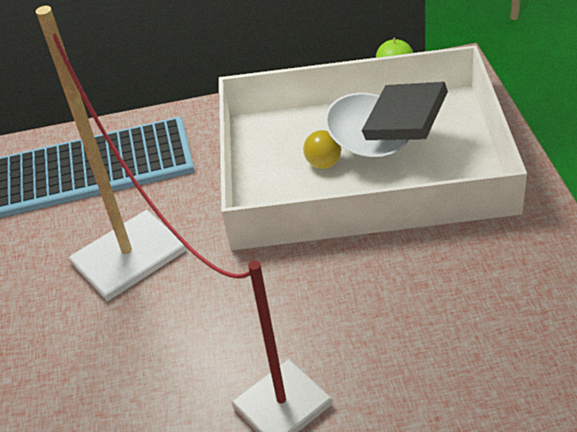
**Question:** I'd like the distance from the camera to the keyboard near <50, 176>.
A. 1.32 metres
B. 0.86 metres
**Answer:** A. 1.32 metres

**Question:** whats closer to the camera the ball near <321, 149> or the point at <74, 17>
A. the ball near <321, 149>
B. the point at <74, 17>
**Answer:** A. the ball near <321, 149>

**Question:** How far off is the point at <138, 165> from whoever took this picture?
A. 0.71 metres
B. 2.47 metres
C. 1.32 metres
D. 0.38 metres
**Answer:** C. 1.32 metres

